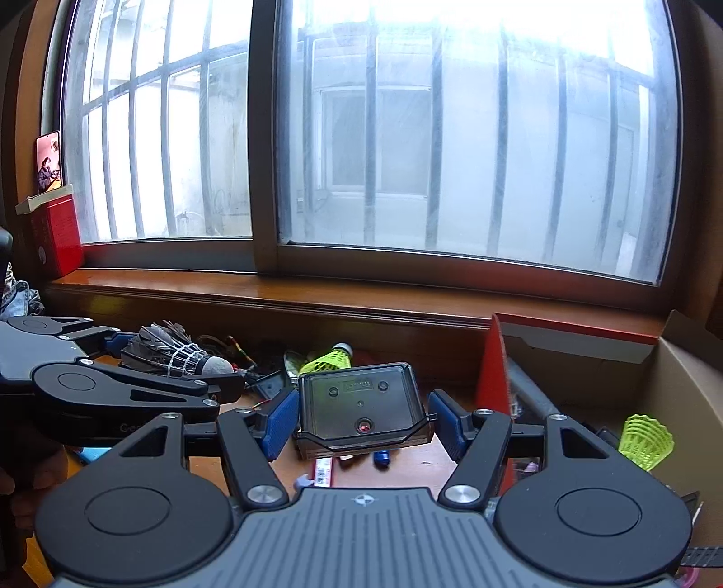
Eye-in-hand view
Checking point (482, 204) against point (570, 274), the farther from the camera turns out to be point (482, 204).
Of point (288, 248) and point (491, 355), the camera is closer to point (491, 355).
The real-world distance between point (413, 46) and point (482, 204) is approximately 31.8 centimetres.
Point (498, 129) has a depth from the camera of 49.1 centimetres.
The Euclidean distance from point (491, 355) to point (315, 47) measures 58.5 centimetres.
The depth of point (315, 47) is 46.2 centimetres.
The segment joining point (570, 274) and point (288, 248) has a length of 43.1 centimetres.
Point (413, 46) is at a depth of 44.5 centimetres.
